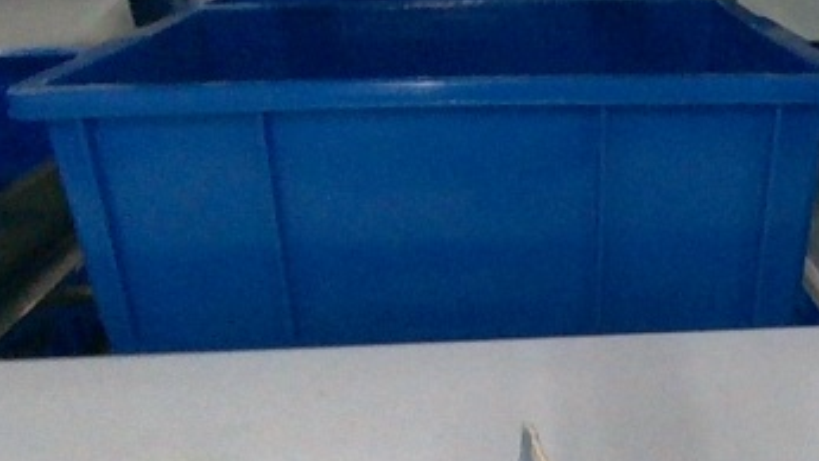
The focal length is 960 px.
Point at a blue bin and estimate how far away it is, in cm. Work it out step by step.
Position in the image: (214, 143)
Endpoints: (65, 182), (817, 158)
Apparent size = sqrt((817 - 65)**2 + (182 - 158)**2) = 752 px
Physical size ~ 42.6 cm
Distance = focal length * physical size / apparent size = 960 * 42.6 / 752 = 54.4 cm
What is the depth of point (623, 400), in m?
0.485
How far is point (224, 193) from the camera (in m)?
0.537
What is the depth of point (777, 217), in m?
0.571
